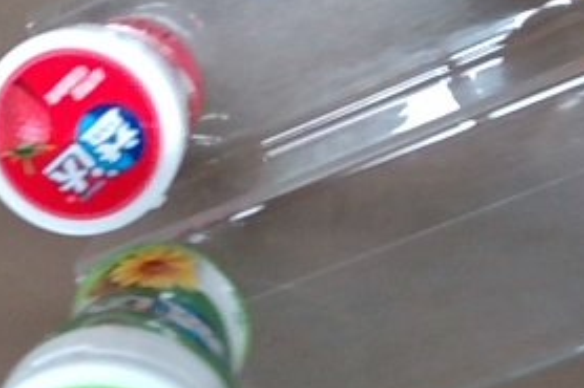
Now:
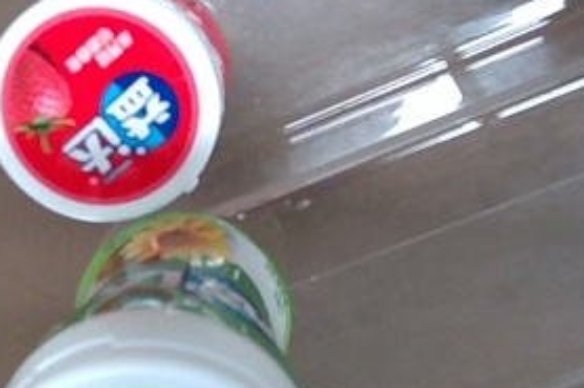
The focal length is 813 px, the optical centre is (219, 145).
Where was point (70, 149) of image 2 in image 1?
[50, 172]
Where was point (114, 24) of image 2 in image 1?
[88, 62]
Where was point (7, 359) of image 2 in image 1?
[4, 359]
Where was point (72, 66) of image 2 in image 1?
[51, 98]
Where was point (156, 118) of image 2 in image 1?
[125, 144]
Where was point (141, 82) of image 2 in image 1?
[112, 113]
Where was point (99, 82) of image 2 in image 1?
[75, 113]
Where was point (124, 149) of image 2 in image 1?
[98, 171]
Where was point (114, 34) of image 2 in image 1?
[88, 71]
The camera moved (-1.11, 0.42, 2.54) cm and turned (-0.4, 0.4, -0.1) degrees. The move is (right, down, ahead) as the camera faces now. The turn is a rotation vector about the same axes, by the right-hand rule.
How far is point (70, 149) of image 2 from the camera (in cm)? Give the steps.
In image 1: (50, 172)
Lens distortion: small
Without the rotation = (50, 172) rotated by (0.4, -0.4, 0.1) degrees = (44, 166)
Disparity in x = 44 - 70 = -26 px
Pixels from centre = 44 - 219 = -175 px
Depth = (focal length * move right - pixels from centre * move ahead) / disparity = (813 * (-1.11) - (-175) * 2.54) / (-26) = (-902.43 - (-444.5)) / (-26) = -457.93 / (-26) = 17.6 cm
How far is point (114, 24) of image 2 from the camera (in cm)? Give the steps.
In image 1: (88, 62)
Lens distortion: small
Without the rotation = (88, 62) rotated by (0.4, -0.4, 0.1) degrees = (82, 56)
Disparity in x = 82 - 114 = -32 px
Pixels from centre = 82 - 219 = -137 px
Depth = (focal length * move right - pixels from centre * move ahead) / disparity = (813 * (-1.11) - (-137) * 2.54) / (-32) = (-902.43 - (-347.98)) / (-32) = -554.45 / (-32) = 17.3 cm
